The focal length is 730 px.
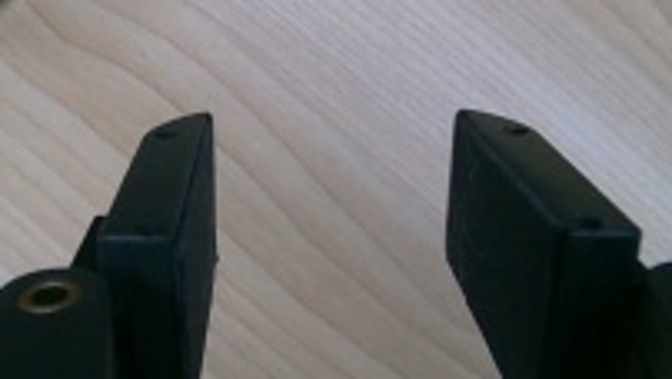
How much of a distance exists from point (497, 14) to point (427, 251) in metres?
0.073

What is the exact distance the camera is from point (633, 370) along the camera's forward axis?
0.247 ft

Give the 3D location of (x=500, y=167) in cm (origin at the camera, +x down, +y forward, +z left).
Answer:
(-0.3, 8.8, -1.9)

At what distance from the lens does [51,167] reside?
19.1 cm

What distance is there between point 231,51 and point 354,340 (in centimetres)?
8.6

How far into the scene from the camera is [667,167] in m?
0.210

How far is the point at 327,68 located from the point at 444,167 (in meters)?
0.043

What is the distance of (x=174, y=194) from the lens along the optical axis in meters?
0.080

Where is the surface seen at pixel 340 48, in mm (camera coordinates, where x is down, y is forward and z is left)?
(-41, 206, -1)

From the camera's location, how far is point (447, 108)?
20.6 centimetres

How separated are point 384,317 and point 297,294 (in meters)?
0.023

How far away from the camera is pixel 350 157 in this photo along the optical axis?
0.200m

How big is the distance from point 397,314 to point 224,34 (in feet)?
0.297

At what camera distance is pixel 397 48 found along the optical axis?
0.207m

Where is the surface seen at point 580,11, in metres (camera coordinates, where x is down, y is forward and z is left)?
(-0.053, 0.216, -0.072)

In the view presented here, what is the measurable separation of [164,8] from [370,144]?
71 mm

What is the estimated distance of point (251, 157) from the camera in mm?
197

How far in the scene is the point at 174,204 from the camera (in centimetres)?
7.7
